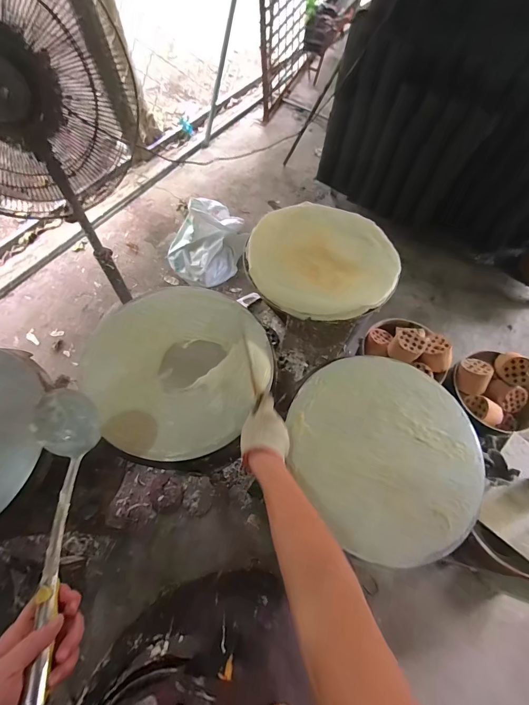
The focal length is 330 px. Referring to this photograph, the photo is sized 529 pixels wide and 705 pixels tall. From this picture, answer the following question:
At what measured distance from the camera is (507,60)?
4.188 feet

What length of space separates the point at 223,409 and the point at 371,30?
5.862 feet

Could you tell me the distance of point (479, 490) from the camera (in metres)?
0.63

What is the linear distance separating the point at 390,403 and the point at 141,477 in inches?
44.53

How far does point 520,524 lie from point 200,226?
1781 mm

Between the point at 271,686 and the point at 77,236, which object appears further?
the point at 77,236

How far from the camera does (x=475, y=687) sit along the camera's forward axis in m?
1.21

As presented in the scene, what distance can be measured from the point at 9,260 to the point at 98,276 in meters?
0.55

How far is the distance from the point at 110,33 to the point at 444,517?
2.82 meters

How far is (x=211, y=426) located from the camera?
65.6 cm

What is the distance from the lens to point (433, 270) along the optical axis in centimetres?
212.3

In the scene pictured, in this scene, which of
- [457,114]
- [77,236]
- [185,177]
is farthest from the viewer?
[185,177]

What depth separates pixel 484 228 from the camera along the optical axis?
1.79m

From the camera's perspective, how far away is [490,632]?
4.058 ft

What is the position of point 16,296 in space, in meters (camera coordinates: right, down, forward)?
(-1.303, -0.292, 1.713)

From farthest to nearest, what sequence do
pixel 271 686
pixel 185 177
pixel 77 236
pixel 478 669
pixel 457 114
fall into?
pixel 185 177 > pixel 77 236 > pixel 457 114 > pixel 478 669 > pixel 271 686

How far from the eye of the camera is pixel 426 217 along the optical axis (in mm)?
1736

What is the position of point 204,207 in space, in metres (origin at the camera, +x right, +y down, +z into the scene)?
(-0.332, -0.798, 1.791)

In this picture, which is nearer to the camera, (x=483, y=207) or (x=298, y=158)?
(x=483, y=207)

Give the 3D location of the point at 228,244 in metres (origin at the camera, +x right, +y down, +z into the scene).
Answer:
(-0.207, -0.621, 1.868)

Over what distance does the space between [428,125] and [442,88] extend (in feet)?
0.45

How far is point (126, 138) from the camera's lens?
88.18 inches
